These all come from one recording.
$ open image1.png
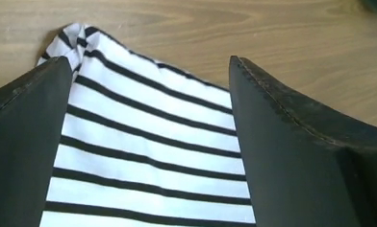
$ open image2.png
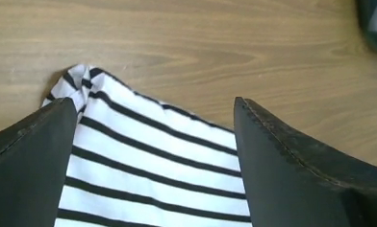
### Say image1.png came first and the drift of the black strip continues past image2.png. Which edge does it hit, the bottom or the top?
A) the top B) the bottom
B)

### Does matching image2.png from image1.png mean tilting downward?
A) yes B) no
B)

